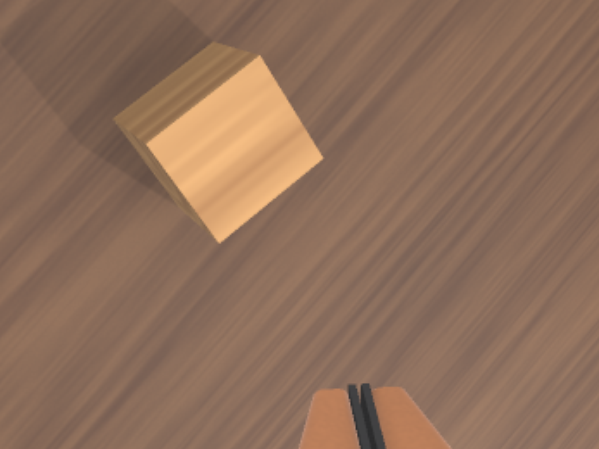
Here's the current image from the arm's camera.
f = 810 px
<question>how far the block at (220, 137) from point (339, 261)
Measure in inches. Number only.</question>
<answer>3.1</answer>
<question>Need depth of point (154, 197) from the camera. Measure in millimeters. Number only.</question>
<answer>220</answer>
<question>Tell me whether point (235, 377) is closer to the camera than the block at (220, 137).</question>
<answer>no</answer>
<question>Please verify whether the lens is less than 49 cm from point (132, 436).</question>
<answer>yes</answer>
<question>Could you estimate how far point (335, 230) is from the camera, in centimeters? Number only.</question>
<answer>25.1</answer>
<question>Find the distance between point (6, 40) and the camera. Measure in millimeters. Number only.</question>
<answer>190</answer>
